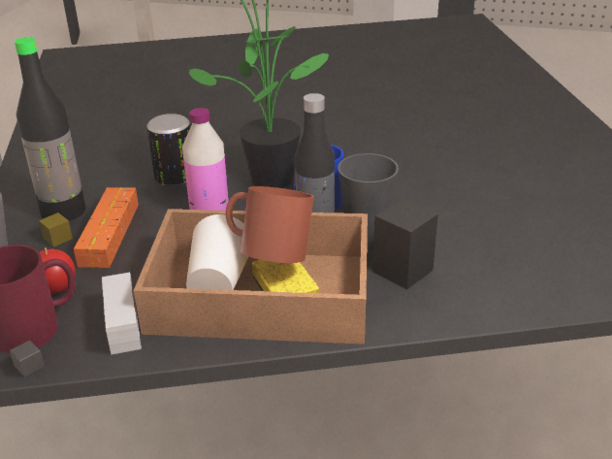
the cup at pixel 367,192 z distance from camera: 1.14 m
depth at point 184,107: 1.64 m
camera range to the cube at pixel 55,229: 1.20 m
